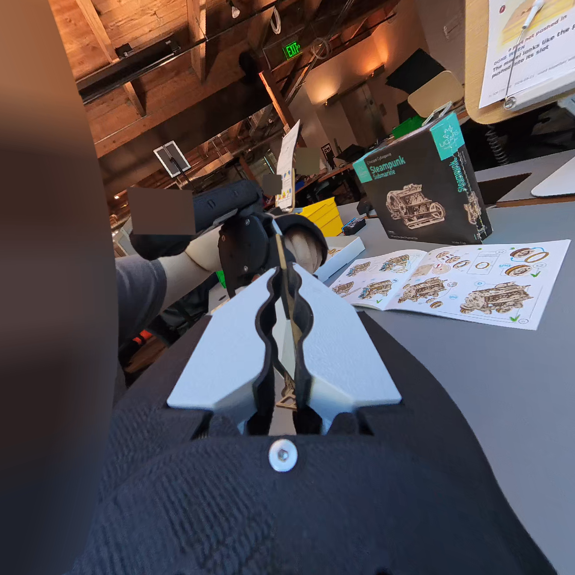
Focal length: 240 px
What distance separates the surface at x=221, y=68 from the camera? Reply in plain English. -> The distance between the lens and the surface at x=221, y=68 is 430.8cm.
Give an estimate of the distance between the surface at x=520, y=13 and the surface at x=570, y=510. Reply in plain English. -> The 3D distance between the surface at x=520, y=13 and the surface at x=570, y=510 comes to 48.3cm.
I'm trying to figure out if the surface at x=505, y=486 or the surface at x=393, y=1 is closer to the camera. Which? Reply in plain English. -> From the camera's viewpoint, the closer of the surface at x=505, y=486 and the surface at x=393, y=1 is the surface at x=505, y=486.
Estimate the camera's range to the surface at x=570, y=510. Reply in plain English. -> By my estimate, the surface at x=570, y=510 is 12.5cm from the camera.
